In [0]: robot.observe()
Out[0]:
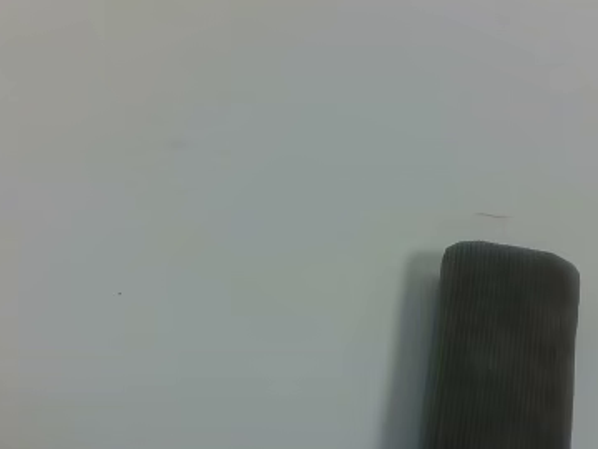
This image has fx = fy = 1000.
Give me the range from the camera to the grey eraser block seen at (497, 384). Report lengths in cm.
32.9

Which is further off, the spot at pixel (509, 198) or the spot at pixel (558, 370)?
spot at pixel (509, 198)

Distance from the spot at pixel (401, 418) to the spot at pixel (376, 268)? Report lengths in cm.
6.3

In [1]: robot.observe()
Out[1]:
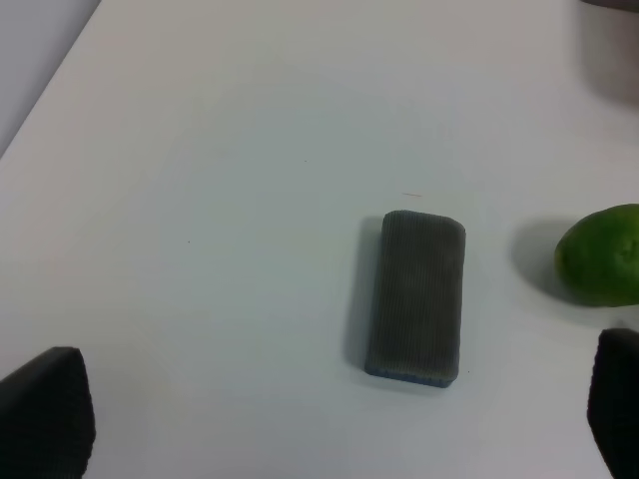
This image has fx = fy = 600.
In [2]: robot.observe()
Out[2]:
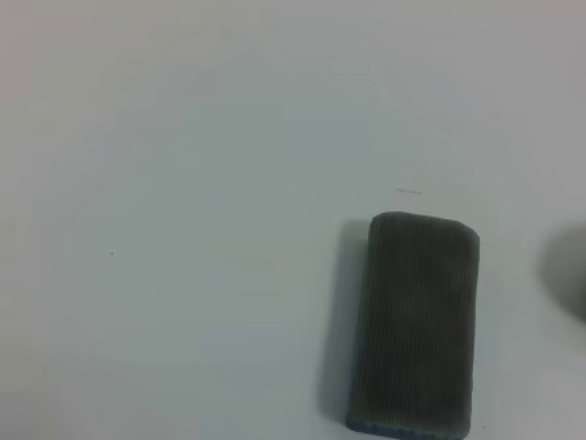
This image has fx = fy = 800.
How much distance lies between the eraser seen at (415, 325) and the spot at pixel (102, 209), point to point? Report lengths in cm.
15.6

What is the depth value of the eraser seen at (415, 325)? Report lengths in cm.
32.3

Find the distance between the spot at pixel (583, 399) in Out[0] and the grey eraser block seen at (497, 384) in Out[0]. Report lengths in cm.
4.3

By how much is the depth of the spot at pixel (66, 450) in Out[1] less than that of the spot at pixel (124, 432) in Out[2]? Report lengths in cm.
20.4

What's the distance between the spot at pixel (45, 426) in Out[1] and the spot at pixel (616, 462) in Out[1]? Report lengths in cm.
10.2

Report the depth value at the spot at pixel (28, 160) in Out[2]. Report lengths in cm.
39.0

